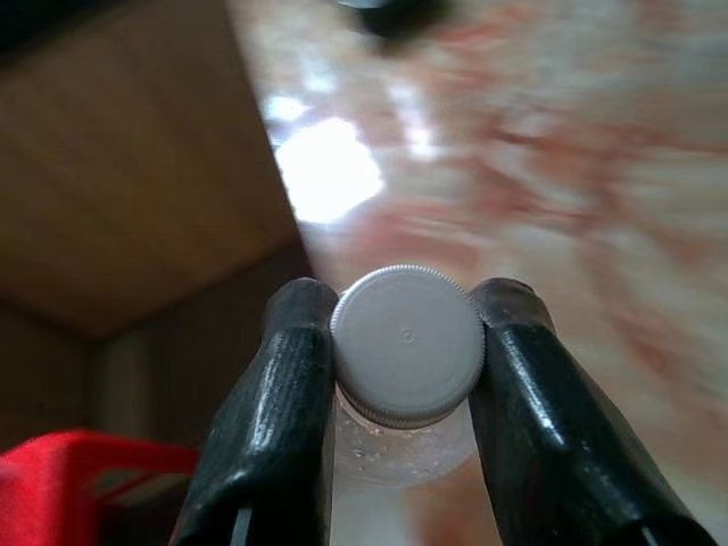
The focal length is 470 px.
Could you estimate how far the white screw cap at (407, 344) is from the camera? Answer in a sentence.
From the viewpoint of this photo, the white screw cap at (407, 344) is 82 millimeters away.

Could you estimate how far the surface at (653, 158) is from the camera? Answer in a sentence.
From the viewpoint of this photo, the surface at (653, 158) is 260 millimeters away.

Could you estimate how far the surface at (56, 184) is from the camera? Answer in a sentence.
From the viewpoint of this photo, the surface at (56, 184) is 953 millimeters away.

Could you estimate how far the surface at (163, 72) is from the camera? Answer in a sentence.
From the viewpoint of this photo, the surface at (163, 72) is 878 millimeters away.

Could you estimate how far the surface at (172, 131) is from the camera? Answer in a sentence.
From the viewpoint of this photo, the surface at (172, 131) is 945 millimeters away.

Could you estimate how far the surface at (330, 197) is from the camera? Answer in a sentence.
From the viewpoint of this photo, the surface at (330, 197) is 327 millimeters away.

